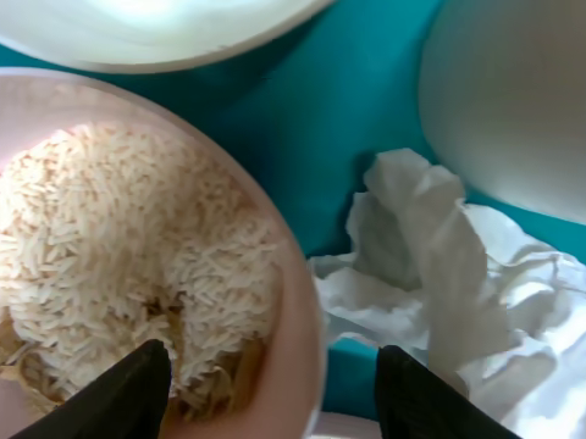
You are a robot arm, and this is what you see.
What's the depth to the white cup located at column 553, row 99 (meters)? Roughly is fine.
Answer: 0.06
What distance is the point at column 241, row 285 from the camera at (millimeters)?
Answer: 107
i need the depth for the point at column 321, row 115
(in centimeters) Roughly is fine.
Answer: 12
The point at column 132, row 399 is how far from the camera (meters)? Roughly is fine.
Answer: 0.07
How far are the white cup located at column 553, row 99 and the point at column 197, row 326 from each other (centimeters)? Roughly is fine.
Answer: 9
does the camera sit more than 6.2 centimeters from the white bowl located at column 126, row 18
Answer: Yes.
